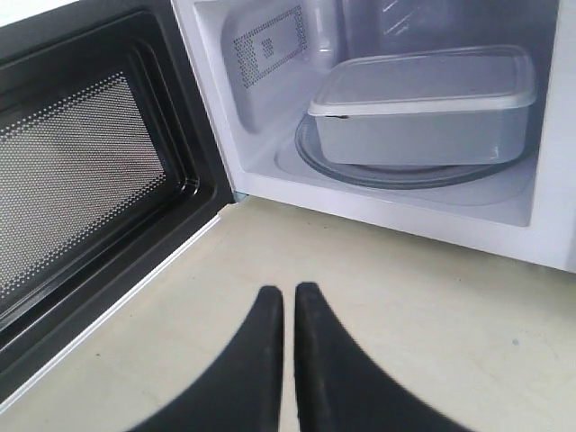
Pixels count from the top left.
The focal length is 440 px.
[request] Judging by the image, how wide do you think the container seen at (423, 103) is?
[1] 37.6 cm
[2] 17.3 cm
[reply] 2
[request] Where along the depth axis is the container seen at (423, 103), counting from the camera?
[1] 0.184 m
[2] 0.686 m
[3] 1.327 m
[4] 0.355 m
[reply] 4
